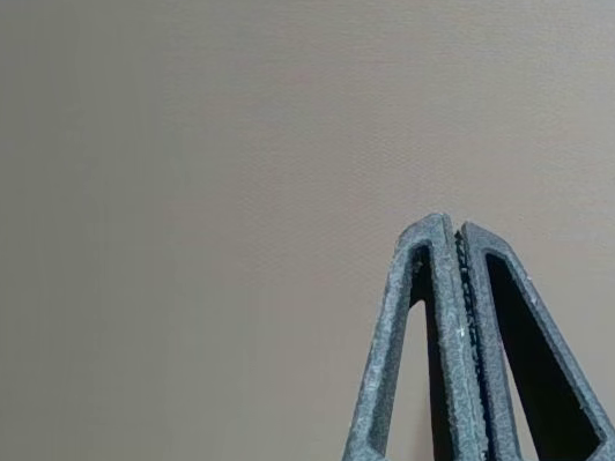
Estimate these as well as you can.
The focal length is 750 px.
**Question:** Work out how far the point at (614, 171) is from the camera's viewpoint. Give it in centimetres.
**Answer:** About 43.8 cm.

**Question:** What depth would a depth sensor at the camera report for the point at (333, 260) in centimetres?
**Answer:** I'd estimate 48.2 cm.

**Question:** Seen from the camera, which is farther off, the point at (439, 191) or the point at (197, 398)?
**Answer:** That's the point at (197, 398).

